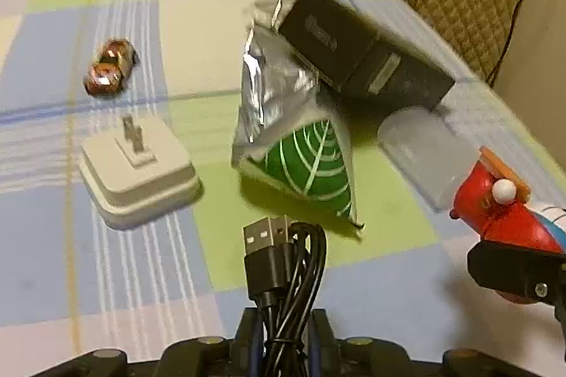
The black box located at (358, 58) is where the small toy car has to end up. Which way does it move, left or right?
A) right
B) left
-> A
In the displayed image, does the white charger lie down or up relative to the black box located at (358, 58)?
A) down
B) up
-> A
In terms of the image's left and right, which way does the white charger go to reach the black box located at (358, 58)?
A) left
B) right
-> B
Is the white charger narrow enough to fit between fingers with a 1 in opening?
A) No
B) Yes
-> A
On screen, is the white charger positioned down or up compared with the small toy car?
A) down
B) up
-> A
